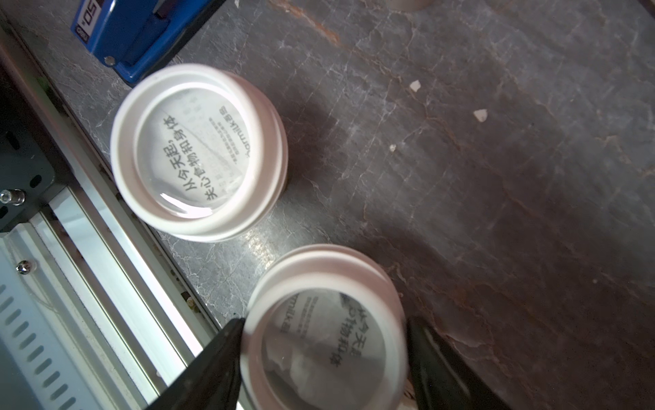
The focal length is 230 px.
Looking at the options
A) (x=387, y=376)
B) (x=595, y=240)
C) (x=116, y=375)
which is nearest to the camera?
(x=387, y=376)

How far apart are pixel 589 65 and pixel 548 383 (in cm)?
20.0

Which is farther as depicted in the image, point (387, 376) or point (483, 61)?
point (483, 61)

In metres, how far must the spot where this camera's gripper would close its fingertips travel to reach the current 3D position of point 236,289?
0.099

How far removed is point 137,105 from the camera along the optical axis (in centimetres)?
9.3

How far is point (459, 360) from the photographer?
69 mm

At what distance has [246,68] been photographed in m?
0.172

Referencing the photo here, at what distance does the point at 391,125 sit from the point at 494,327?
0.147m

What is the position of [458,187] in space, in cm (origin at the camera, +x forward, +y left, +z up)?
(15.9, -9.4, 0.9)

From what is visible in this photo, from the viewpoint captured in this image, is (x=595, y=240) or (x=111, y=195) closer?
(x=595, y=240)

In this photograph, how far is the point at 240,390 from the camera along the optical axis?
9.4cm

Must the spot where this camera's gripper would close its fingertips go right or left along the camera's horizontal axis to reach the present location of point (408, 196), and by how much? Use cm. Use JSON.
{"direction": "right", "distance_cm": 5.9}

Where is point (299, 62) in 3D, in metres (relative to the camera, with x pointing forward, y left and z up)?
(0.169, 0.017, 0.094)

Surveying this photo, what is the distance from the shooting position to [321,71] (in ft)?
0.549

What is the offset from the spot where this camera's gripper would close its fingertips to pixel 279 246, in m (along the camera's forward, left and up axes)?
(0.073, 0.032, 0.020)

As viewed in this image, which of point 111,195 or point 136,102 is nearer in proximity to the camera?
point 136,102

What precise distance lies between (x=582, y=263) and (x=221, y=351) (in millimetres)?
220

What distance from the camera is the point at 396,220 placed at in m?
0.162

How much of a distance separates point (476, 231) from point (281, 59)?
7.06 inches

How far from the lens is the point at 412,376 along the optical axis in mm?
87

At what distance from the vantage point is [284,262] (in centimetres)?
9.4

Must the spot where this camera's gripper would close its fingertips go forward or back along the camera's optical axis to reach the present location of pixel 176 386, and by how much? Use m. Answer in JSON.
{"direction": "back", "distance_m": 0.031}

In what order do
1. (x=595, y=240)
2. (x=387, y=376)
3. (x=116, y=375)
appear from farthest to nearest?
1. (x=116, y=375)
2. (x=595, y=240)
3. (x=387, y=376)

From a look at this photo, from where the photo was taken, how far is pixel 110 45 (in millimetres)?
148

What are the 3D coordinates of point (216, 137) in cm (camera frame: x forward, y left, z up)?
(10.4, 4.8, 2.7)
